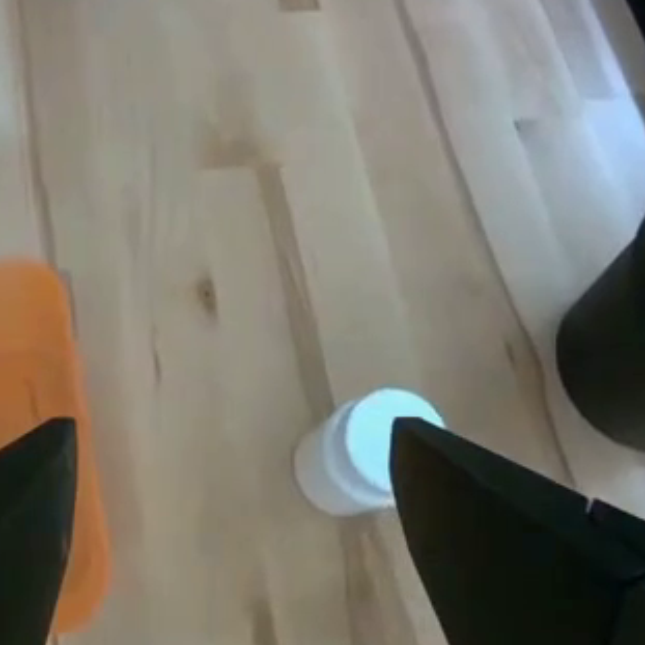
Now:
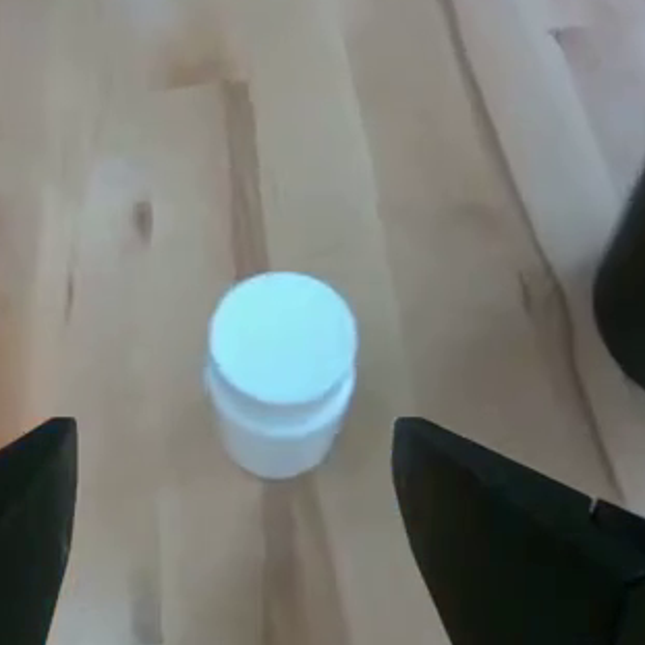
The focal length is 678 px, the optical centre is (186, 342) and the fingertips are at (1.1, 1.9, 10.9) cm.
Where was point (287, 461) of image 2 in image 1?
[354, 501]
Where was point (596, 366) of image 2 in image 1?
[560, 406]
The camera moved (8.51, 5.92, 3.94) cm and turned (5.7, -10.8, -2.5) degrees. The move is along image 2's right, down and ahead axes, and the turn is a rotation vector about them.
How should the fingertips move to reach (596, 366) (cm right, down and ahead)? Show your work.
In image 1: (560, 406)
Lens distortion: small
Corrected for the turn = (560, 406) rotated by (-5.7, 10.8, 2.5) degrees = (752, 511)
Shift in x = 752 - 596 = 156 px
Pixels from centre = 752 - 186 = 566 px
Depth = (focal length × move right - pixels from centre × move ahead) / shift = (678 × 8.51 - 566 × 3.94) / 156 = (5769.78 - 2230.04) / 156 = 3539.74 / 156 = 22.7 cm
Right of the camera ≈ 13.9 cm
Down from the camera ≈ 0.8 cm
Offset = (right, down, depth) - fingertips = (13.9, 0.8, 22.7) - (1.1, 1.9, 10.9) = (12.8, -1.1, 11.8) cm
Between the fingers? no
